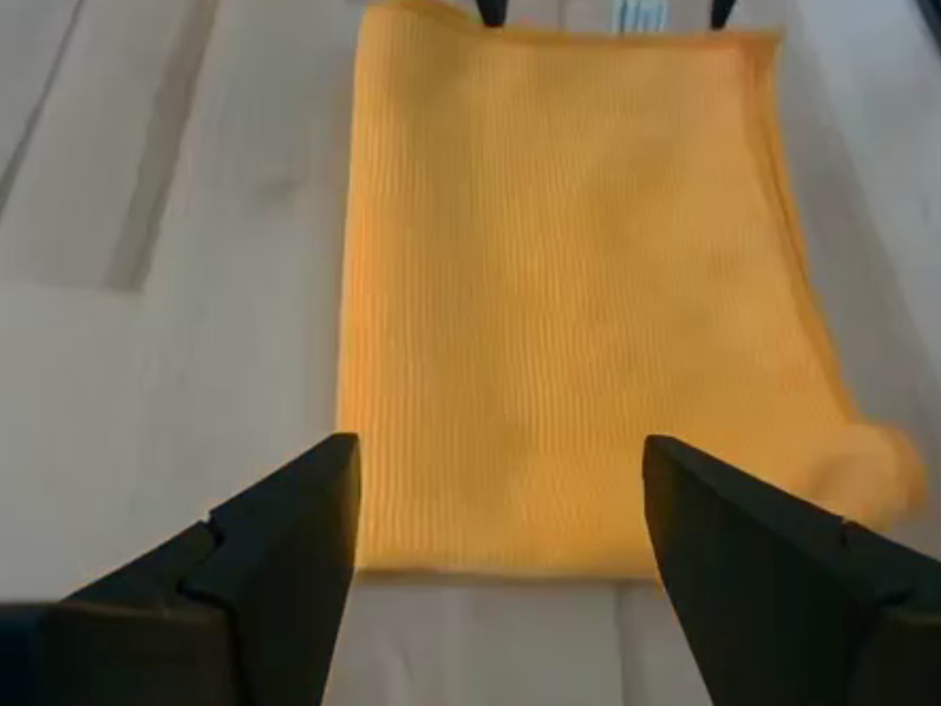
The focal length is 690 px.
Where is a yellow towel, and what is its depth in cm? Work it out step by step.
Location: (583, 314)
Edge pixels: (344, 281), (812, 296)
Size in the image = √((812 − 344)² + (296 − 281)²) = 468 px
True size ≈ 15.2 cm
Depth = focal length × true size ÷ size in the image = 690 × 15.2 ÷ 468 = 22.4 cm
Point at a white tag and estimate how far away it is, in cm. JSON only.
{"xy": [638, 11], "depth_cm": 29.0}
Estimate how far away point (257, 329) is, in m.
0.193
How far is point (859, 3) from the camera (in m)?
0.322
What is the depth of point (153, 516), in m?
0.166
